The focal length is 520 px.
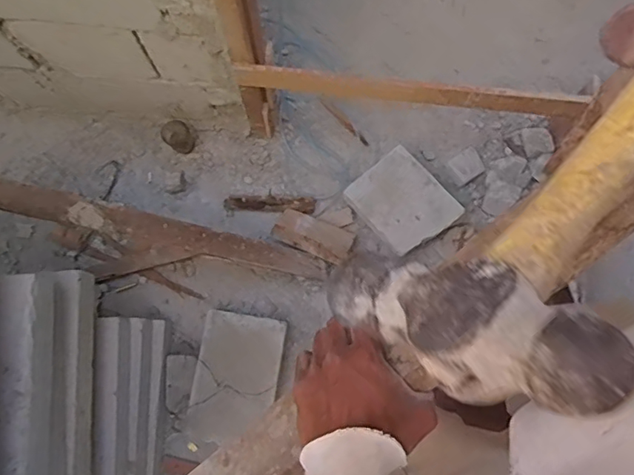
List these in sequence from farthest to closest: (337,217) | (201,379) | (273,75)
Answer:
(337,217) → (201,379) → (273,75)

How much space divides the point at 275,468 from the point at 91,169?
1.238 m

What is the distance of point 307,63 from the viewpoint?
1508 mm

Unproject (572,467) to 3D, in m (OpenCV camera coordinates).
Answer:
(0.187, 0.169, 0.384)

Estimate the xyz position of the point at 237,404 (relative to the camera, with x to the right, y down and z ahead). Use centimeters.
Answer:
(-18.4, 38.7, 121.2)

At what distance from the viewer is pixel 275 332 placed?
4.169ft

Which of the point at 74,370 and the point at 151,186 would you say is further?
the point at 151,186

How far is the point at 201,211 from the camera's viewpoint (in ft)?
4.697

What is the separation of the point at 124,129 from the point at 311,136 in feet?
1.781

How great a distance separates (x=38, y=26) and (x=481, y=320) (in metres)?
1.204

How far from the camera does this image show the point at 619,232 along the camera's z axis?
0.425 m

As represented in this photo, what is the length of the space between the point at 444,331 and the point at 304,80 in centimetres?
104.6

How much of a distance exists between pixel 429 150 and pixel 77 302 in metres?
0.974

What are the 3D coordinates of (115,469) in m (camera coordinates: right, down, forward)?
(-0.420, 0.485, 1.094)

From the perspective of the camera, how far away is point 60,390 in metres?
0.951

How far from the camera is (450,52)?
157.8 cm

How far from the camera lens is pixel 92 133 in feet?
4.912

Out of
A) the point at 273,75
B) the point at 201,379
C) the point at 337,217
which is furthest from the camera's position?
the point at 337,217

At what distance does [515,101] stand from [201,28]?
649 mm

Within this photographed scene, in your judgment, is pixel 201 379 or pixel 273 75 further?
pixel 201 379

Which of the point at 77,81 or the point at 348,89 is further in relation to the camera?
the point at 77,81

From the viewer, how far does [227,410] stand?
1.215 m

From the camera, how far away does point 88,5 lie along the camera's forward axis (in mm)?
978
